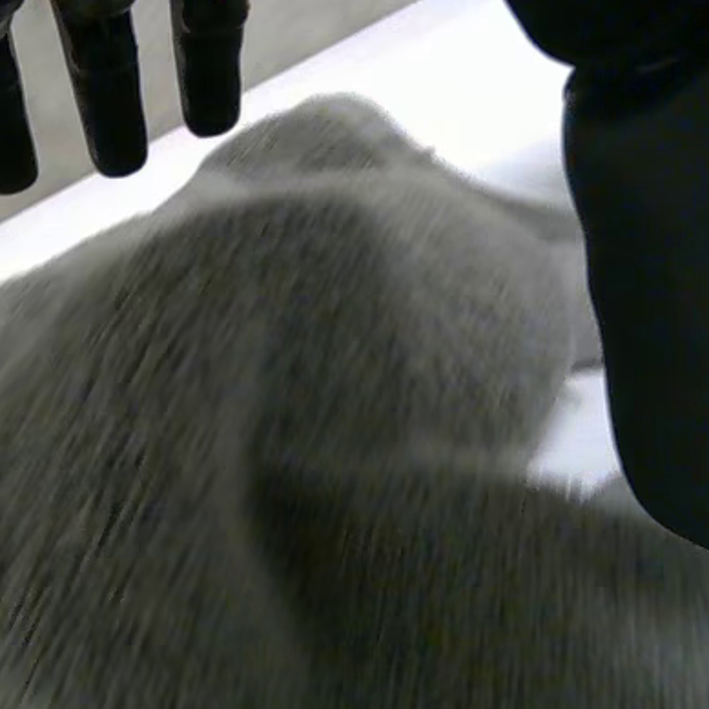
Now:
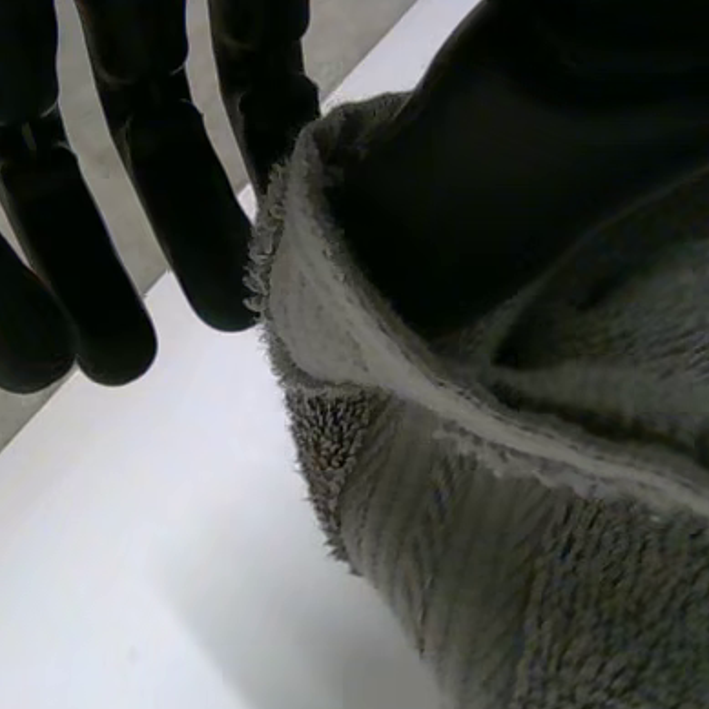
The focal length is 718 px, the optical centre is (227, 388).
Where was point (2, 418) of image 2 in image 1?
out of view
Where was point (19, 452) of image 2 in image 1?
out of view
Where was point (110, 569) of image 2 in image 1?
out of view
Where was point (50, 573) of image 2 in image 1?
out of view
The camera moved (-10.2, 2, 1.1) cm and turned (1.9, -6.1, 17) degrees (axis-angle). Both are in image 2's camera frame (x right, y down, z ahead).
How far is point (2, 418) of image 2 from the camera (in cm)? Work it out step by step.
In image 1: out of view, so can't triangulate
Depth by eye ~ 65.4 cm
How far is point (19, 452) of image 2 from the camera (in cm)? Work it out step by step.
In image 1: out of view, so can't triangulate
Depth by eye ~ 61.5 cm
